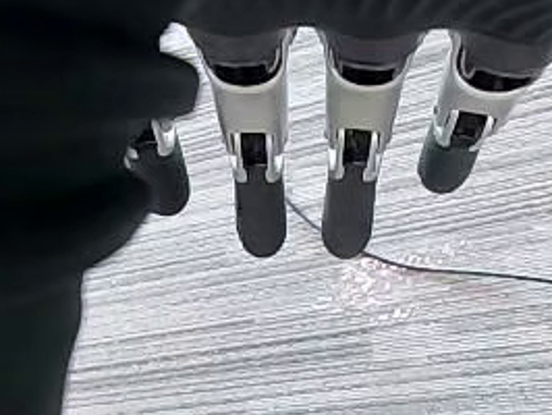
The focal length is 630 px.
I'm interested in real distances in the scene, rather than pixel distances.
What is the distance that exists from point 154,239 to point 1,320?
2.303 feet

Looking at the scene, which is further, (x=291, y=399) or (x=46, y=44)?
(x=291, y=399)

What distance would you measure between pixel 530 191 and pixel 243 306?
0.308 m

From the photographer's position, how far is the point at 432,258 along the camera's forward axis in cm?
59.4

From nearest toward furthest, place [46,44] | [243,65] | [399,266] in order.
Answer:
[46,44]
[243,65]
[399,266]

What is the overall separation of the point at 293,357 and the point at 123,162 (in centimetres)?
58.7

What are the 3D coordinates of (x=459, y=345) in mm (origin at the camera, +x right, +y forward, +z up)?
(168, 557, -126)

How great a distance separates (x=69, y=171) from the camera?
2.01 inches

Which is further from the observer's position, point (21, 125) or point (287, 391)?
point (287, 391)

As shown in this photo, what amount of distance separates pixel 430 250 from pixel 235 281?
212 mm

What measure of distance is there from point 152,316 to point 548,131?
457mm

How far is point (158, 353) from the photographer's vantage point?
693mm

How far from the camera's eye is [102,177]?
54 millimetres

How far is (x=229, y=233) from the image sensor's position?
0.699m

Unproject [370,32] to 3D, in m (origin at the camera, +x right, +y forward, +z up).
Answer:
(0.012, 0.078, 0.021)

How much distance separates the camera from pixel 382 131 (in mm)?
138

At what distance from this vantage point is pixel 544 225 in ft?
1.832

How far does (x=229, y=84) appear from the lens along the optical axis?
119 mm

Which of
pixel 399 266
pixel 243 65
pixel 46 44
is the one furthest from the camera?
pixel 399 266

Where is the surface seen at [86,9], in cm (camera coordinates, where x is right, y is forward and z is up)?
(-1.3, 4.7, 1.4)

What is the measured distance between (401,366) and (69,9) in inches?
22.41

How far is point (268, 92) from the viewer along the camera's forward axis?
0.124m

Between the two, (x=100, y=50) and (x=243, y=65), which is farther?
(x=243, y=65)
